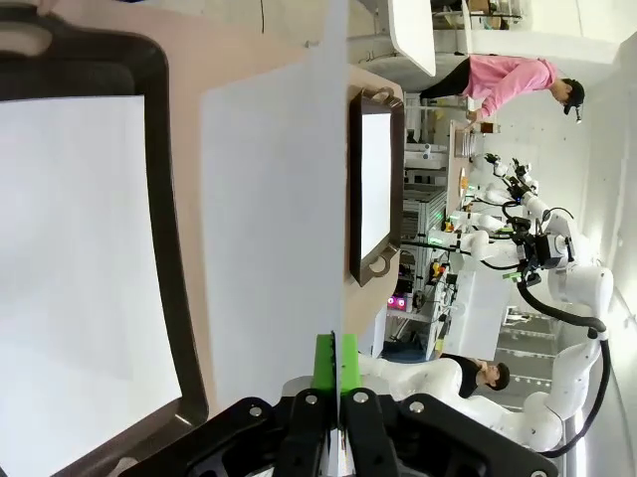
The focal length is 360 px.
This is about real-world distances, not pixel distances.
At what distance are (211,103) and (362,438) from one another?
1.127 ft

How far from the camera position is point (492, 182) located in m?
4.333

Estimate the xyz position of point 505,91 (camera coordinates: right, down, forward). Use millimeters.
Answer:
(1220, -972, 1977)

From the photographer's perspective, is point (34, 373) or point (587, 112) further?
point (587, 112)

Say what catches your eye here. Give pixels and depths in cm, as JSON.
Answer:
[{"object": "held sheet", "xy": [274, 198], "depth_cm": 46.2}]

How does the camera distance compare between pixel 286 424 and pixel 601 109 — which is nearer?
pixel 286 424

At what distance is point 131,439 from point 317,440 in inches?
12.12

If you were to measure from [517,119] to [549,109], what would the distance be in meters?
0.565

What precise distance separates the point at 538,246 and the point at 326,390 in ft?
2.391

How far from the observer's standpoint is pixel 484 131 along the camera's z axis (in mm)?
4307

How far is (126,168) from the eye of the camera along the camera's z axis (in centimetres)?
26.2

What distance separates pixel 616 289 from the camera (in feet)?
9.554

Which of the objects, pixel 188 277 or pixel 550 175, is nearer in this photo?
pixel 188 277

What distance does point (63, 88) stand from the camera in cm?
19.7

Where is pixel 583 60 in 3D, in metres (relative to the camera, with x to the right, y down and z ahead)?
(2.812, -1.916, 2.687)

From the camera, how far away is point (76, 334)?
23.4cm

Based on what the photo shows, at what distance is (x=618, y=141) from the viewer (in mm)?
2935

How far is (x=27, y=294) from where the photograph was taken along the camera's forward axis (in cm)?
19.4
